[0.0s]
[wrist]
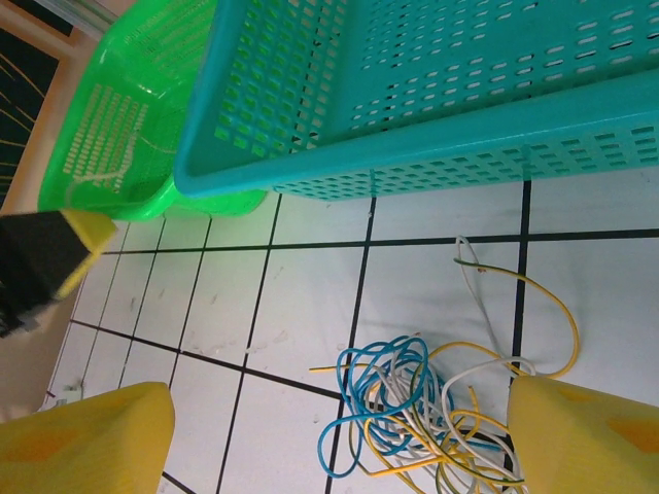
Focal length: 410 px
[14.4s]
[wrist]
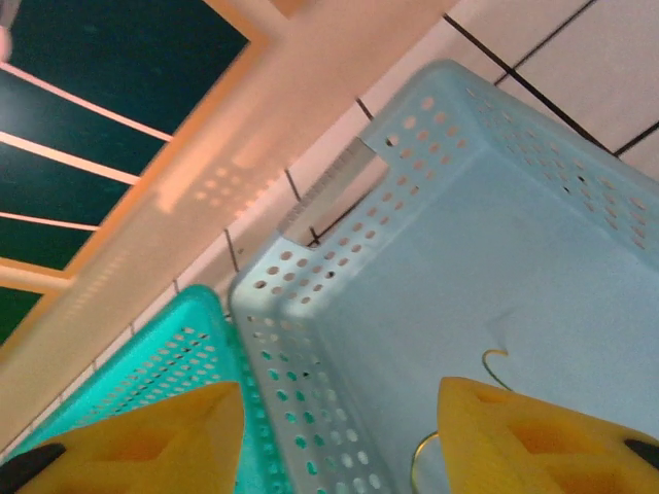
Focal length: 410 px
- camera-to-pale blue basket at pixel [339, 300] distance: 326 mm
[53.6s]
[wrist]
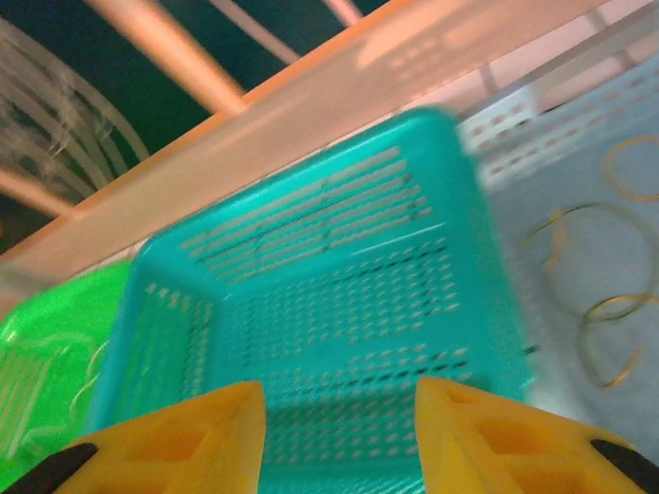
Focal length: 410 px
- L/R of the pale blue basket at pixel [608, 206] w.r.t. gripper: Right
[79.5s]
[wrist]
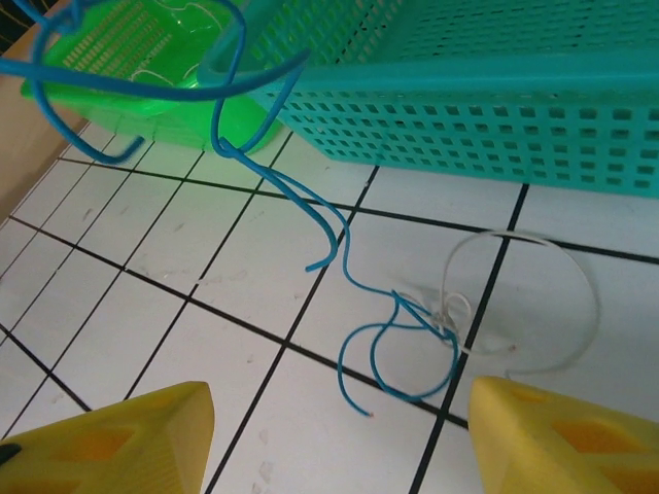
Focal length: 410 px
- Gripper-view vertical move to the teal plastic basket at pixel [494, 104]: Up
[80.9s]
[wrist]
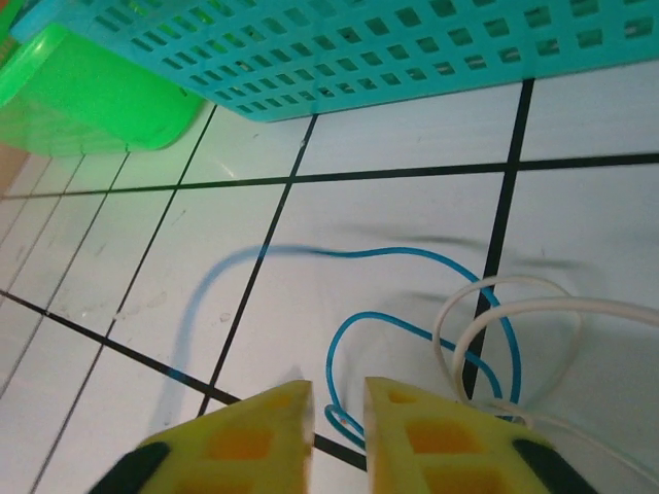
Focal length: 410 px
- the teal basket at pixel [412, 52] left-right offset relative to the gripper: Right 25 mm
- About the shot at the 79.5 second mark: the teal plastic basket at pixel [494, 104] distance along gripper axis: 105 mm
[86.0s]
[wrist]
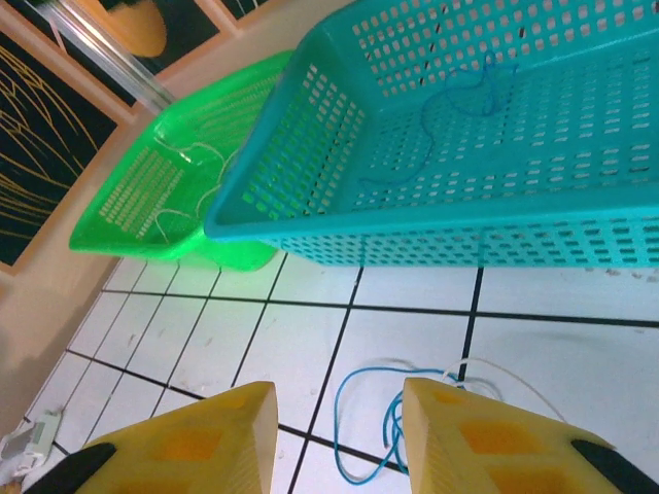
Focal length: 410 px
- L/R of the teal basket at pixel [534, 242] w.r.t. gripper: Right
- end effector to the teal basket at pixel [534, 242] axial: 118 mm
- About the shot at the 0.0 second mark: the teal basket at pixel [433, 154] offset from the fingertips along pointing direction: 67 mm
